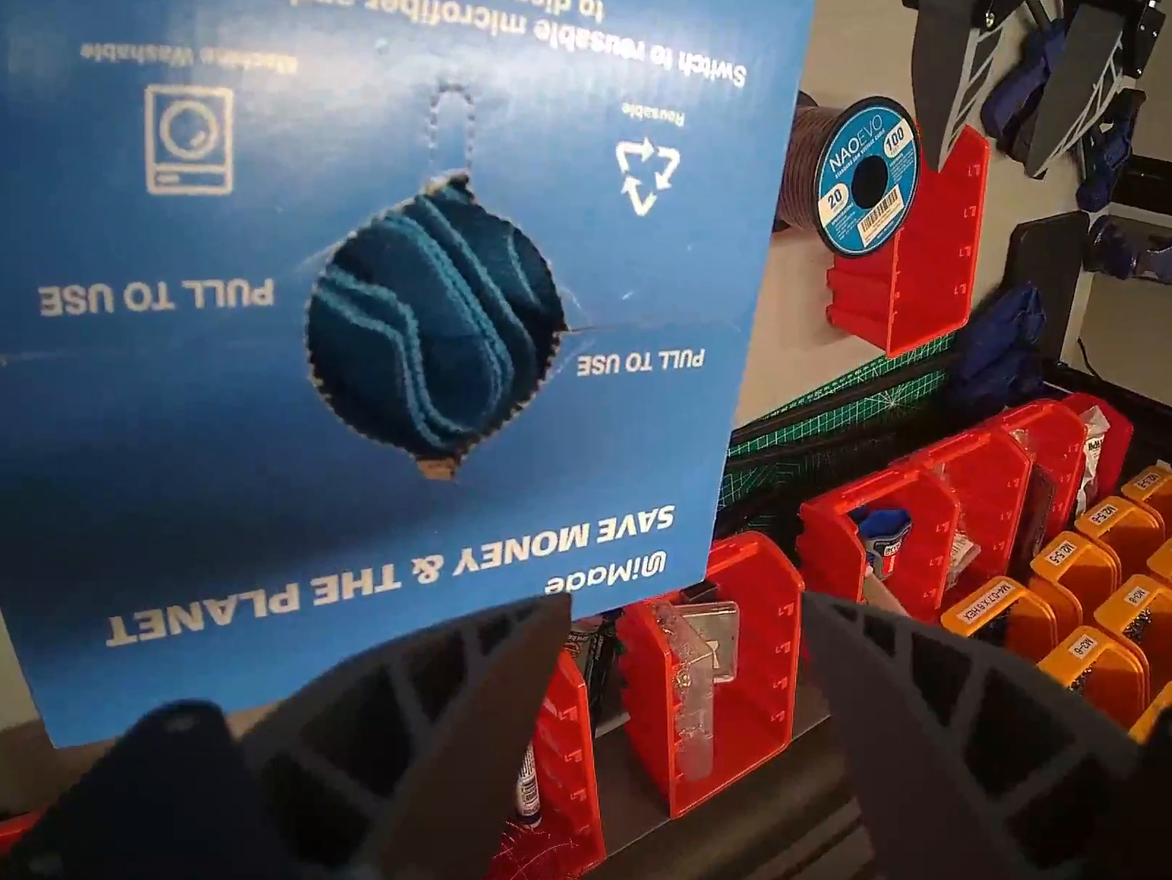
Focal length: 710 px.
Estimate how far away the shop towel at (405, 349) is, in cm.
15.0
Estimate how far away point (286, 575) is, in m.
0.15
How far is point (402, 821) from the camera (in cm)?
6.7
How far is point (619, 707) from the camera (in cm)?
50.8
